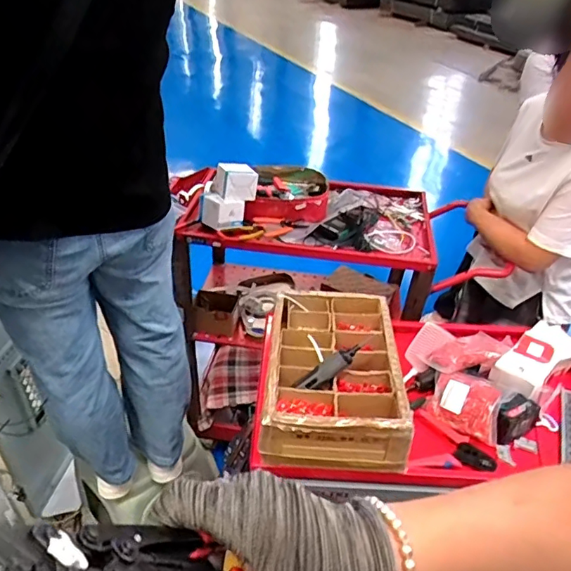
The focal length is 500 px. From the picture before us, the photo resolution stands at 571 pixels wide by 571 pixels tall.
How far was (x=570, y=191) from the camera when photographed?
46.44 inches

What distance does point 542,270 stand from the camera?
4.237ft

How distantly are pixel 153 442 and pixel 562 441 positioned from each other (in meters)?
0.907

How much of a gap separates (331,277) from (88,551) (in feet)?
5.154

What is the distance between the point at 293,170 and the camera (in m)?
1.540

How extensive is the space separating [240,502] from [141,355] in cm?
88.6

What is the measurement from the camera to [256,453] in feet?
2.886

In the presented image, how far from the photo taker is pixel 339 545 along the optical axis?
259mm

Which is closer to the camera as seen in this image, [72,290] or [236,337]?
[72,290]

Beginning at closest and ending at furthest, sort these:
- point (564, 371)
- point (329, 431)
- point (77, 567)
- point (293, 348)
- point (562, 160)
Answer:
point (77, 567) < point (329, 431) < point (293, 348) < point (564, 371) < point (562, 160)

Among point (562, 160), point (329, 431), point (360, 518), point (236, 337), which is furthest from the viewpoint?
point (236, 337)

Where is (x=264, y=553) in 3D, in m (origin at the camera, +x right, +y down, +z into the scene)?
(-0.010, 0.131, 0.246)

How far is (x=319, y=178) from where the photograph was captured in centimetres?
153.5

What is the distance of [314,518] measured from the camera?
10.46 inches

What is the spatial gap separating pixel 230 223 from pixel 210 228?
5.2 cm

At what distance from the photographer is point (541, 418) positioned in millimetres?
1003

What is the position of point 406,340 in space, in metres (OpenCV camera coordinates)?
(0.288, 0.132, 1.204)

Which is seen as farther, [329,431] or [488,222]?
[488,222]

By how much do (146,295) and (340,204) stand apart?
67.9 cm

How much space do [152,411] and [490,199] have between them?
3.435 ft

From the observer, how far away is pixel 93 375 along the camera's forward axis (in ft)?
3.443

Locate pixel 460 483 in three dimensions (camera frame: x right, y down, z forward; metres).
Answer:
(0.310, 0.350, 0.892)

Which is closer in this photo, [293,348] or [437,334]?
[293,348]
